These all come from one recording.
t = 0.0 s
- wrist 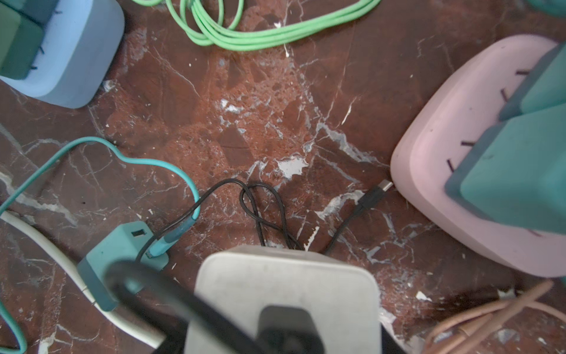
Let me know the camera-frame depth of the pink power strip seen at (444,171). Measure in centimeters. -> 10.5cm
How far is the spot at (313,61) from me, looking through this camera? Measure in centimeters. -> 14.7cm
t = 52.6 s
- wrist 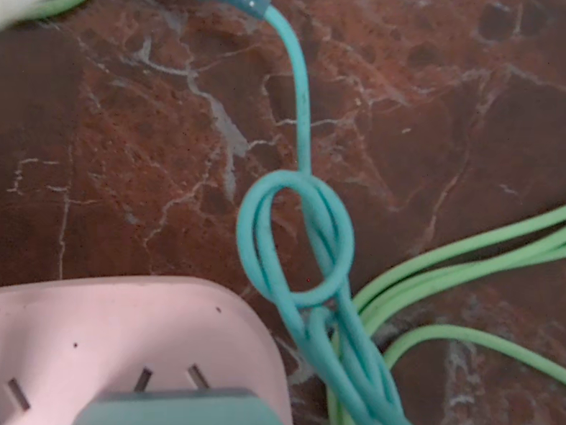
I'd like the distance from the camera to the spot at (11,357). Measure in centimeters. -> 10.2cm
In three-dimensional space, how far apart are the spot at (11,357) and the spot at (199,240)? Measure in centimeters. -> 6.1cm
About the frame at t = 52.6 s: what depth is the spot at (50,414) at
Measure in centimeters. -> 10.2cm
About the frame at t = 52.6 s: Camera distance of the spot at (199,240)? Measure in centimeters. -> 14.4cm
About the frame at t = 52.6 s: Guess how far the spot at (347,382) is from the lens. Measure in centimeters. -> 11.9cm
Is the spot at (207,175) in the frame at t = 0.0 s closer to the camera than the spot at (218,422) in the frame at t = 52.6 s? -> Nope
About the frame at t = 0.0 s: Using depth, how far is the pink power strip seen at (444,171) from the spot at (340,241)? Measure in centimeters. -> 7.2cm
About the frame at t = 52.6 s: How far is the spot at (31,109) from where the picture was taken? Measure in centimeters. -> 13.3cm
